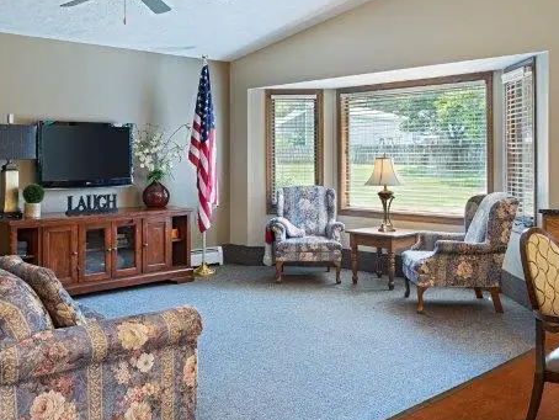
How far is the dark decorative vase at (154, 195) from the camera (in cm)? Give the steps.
Endpoints: (156, 180), (156, 209)
True size ≈ 30.3 cm
Size in pixels = 209 - 180 = 29 px
Focal length ≈ 660 px
Depth = focal length × true size / size in pixels = 660 × 30.3 / 29 = 689.6 cm
